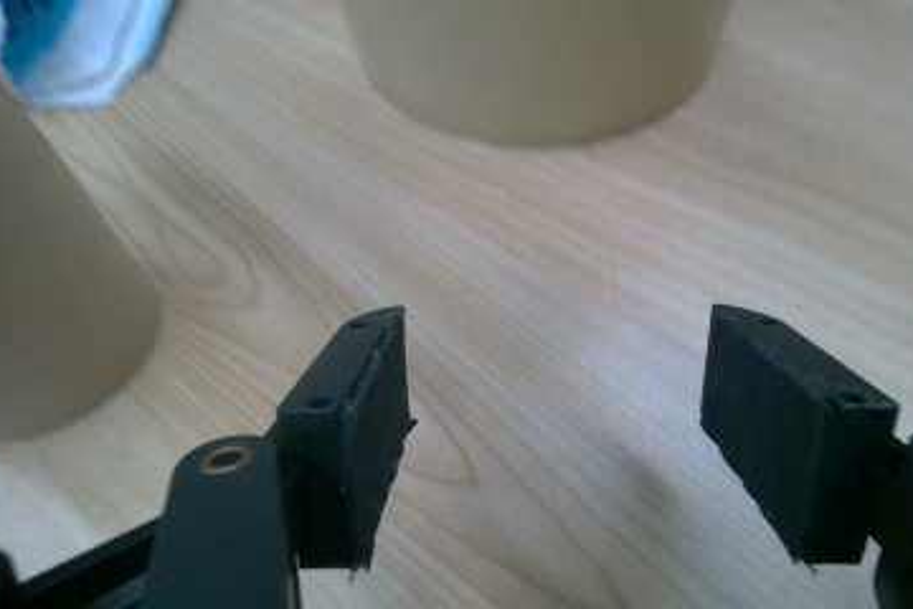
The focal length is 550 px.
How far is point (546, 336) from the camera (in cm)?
14.0
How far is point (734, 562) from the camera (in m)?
0.111
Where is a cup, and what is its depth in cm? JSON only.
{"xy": [511, 69], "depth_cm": 15.5}
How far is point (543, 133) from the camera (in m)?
0.172
